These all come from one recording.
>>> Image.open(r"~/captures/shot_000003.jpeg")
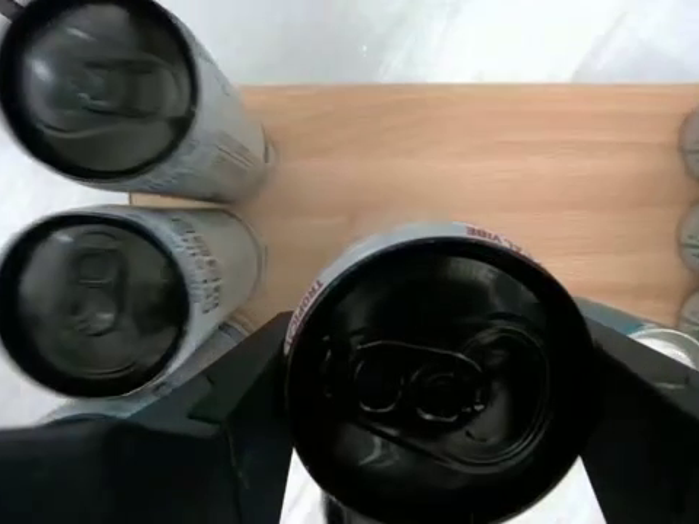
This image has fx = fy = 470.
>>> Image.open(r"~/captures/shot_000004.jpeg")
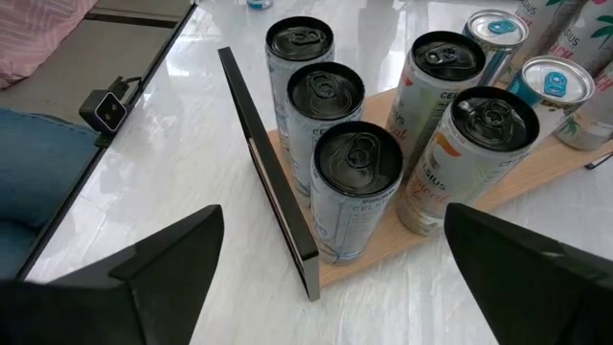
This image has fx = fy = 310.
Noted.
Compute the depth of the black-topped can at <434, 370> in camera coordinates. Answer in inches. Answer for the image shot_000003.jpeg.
3.2 in
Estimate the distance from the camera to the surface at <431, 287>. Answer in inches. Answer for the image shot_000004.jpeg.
13.3 in
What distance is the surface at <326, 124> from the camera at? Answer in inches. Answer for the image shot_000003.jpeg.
11.2 in
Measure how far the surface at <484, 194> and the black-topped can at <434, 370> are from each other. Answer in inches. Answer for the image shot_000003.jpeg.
9.0 in
